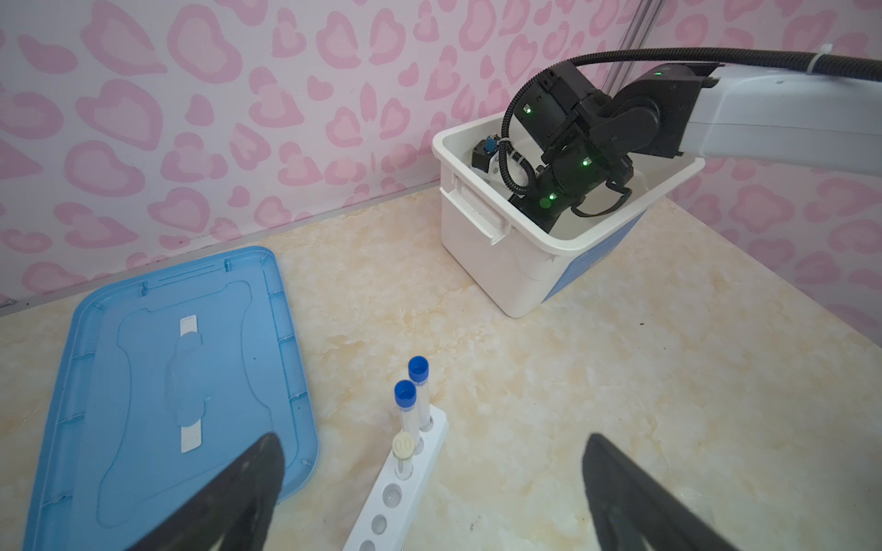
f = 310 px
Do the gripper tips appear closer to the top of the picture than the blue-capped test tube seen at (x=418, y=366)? No.
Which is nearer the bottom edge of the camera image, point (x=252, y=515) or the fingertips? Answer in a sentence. Point (x=252, y=515) is nearer the bottom of the camera image than the fingertips.
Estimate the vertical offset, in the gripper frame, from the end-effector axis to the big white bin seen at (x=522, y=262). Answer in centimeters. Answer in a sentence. The up/down move of the end effector in its own frame that lines it up with the big white bin seen at (x=522, y=262) is 6.4 cm down.
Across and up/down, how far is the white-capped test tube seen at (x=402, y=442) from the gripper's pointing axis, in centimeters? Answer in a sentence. Move the gripper 1.5 cm to the left and 9.1 cm down.
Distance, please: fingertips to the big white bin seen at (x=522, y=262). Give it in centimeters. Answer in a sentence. That's about 29.8 cm.
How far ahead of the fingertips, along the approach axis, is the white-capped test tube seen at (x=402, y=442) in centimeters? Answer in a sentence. It's 7.1 cm.
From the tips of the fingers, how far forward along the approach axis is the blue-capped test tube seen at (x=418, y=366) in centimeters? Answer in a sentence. I'd say 11.6 cm.
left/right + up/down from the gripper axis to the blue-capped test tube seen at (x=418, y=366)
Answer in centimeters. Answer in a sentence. To center the blue-capped test tube seen at (x=418, y=366) on the tool axis, the gripper moves 0.6 cm to the left and 7.2 cm down.
